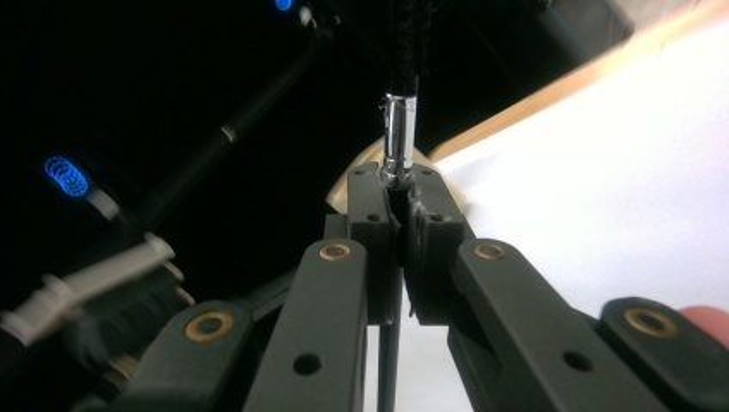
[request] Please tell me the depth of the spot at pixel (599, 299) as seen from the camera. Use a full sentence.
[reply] The spot at pixel (599, 299) lies at roughly 7.7 in from the camera.
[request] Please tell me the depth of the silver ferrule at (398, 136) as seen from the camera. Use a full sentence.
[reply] The silver ferrule at (398, 136) lies at roughly 3.8 in from the camera.
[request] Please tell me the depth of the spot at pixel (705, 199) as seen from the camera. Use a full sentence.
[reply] The spot at pixel (705, 199) lies at roughly 7.4 in from the camera.
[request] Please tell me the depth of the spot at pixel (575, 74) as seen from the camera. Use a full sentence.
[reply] The spot at pixel (575, 74) lies at roughly 17.9 in from the camera.
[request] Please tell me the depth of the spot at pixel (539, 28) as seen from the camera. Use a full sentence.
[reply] The spot at pixel (539, 28) lies at roughly 52.8 in from the camera.
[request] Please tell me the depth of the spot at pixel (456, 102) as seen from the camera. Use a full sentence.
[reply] The spot at pixel (456, 102) lies at roughly 52.6 in from the camera.
